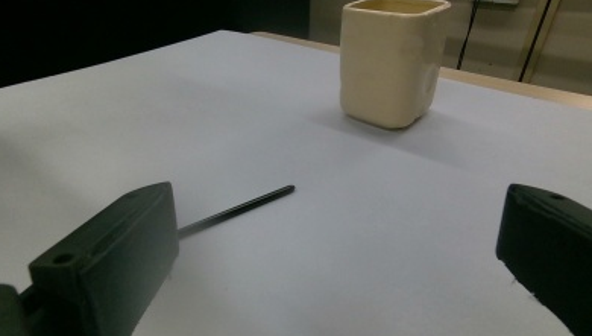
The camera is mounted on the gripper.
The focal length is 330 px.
Determine whether point (192, 22) is positioned farther from the camera than point (463, 219). Yes or no?

yes

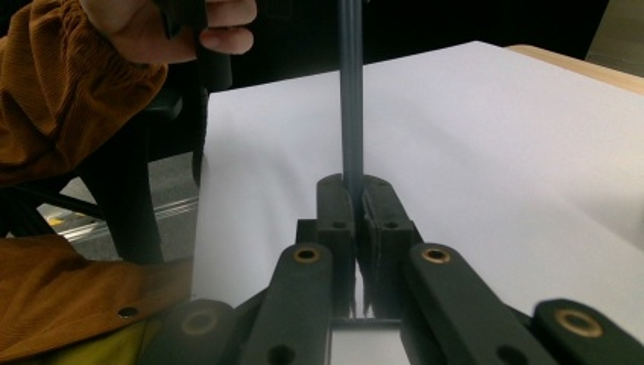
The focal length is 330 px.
Determine whether point (593, 99) is positioned farther from the camera than point (542, 323). Yes or no?

yes

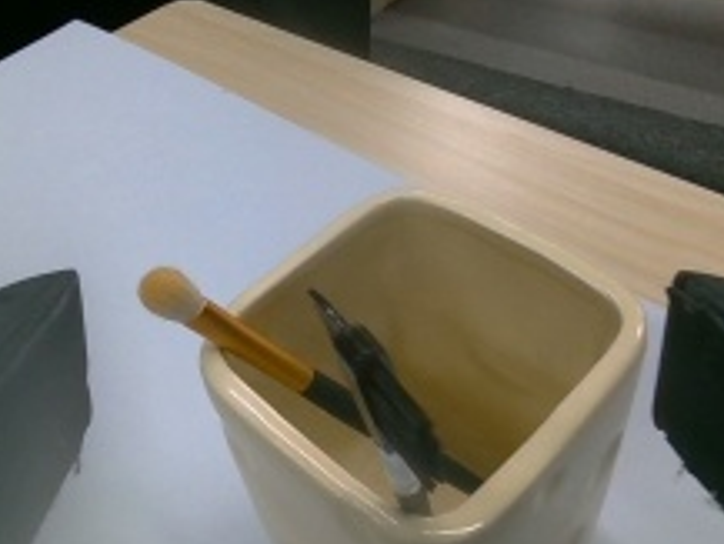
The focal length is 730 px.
Determine whether point (45, 138) is positioned farther from the camera than point (572, 355). Yes or no?

yes

